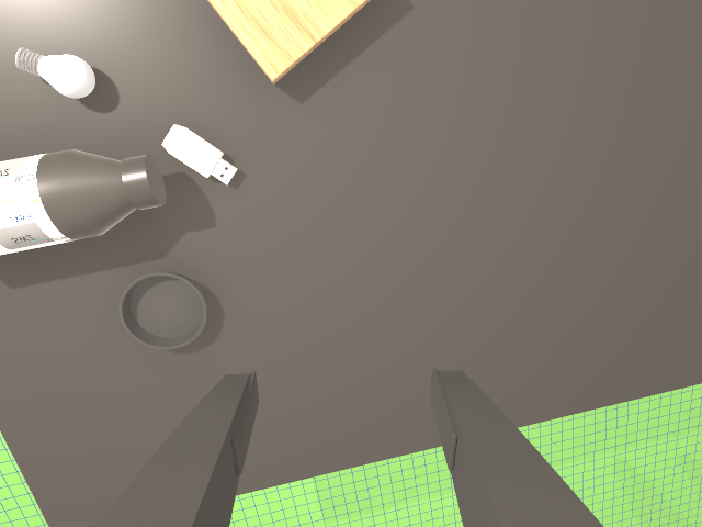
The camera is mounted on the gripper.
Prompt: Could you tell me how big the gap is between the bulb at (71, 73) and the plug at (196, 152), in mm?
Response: approximately 45 millimetres

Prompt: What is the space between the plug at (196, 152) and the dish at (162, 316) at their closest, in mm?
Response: approximately 66 millimetres

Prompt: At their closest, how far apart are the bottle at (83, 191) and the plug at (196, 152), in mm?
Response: approximately 10 millimetres

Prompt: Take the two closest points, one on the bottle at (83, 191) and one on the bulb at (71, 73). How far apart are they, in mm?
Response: approximately 29 millimetres

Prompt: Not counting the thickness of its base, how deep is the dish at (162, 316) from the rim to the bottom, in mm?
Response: approximately 10 millimetres

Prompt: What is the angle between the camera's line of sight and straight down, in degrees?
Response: approximately 19°

